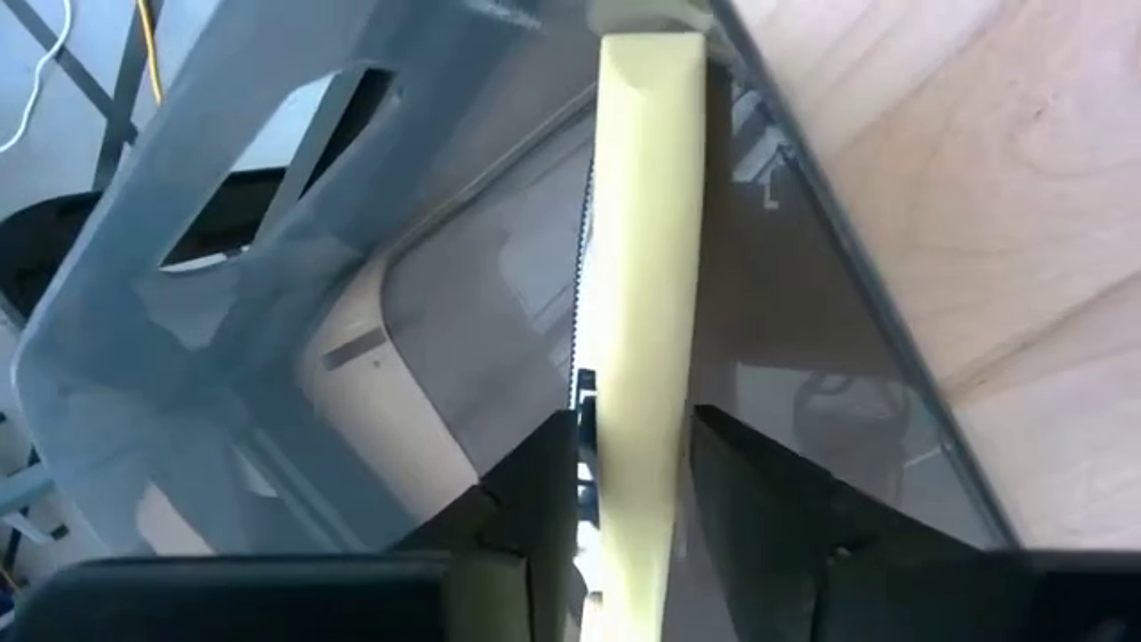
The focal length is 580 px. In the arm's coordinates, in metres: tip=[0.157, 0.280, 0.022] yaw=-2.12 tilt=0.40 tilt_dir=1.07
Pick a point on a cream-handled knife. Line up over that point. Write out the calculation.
Cream-handled knife: pixel (646, 214)
Going straight down, the gripper lands at: (628, 428)
Error right in the picture: about 0.001 m
Error up in the picture: about 0.040 m
Picture right, in the arm's axes = (cos(yaw), sin(yaw)) = (cos(-2.12), sin(-2.12)) = (-0.522, -0.853)
Picture up, in the arm's axes = (-sin(yaw), cos(yaw)) = (0.853, -0.522)
Move = error right * picture right + error up * picture up = 0.001 * (-0.522, -0.853) + 0.040 * (0.853, -0.522) = (0.034, -0.022) m
Target = tip + move = (0.157, 0.280) + (0.034, -0.022) = (0.191, 0.258) m
Distance to move = sqrt(0.034^2 + (-0.022)^2) = 0.040 m
Lined up before moving (within 0.02 m)? 0.040 >= 0.02, so no
